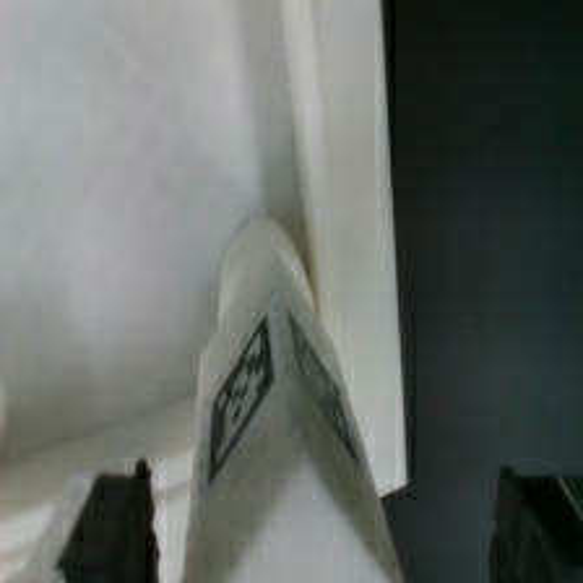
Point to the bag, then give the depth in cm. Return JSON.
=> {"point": null, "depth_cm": null}
Between the leg at x=271, y=391 and the surface at x=58, y=245, which is further from where the shot was taken? Return JSON.
=> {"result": "surface at x=58, y=245"}
